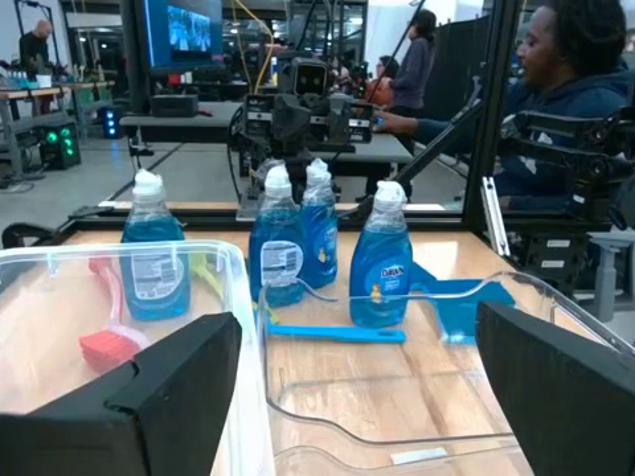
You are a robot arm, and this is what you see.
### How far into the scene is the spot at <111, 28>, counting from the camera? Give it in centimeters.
475.9 centimeters

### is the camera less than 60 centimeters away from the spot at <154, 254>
yes

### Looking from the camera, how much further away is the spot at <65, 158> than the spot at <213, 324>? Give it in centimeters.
431.4 centimeters

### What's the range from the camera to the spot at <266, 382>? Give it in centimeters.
39.8 centimeters

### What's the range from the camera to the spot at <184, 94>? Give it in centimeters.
120.5 centimeters

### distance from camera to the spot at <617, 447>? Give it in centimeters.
6.3 centimeters

